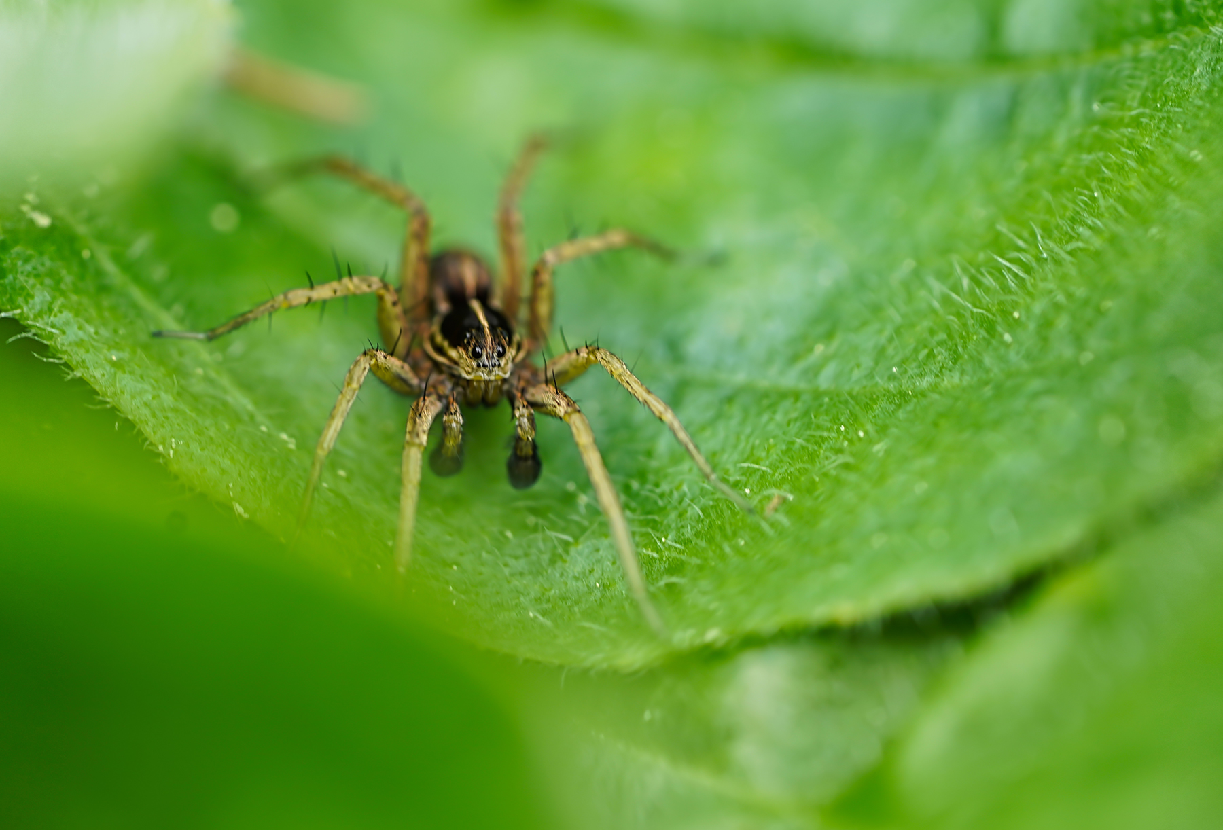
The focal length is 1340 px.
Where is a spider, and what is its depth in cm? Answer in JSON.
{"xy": [471, 351], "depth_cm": 3.7}
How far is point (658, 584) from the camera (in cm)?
3.0
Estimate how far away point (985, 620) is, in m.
0.03
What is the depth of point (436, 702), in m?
0.02
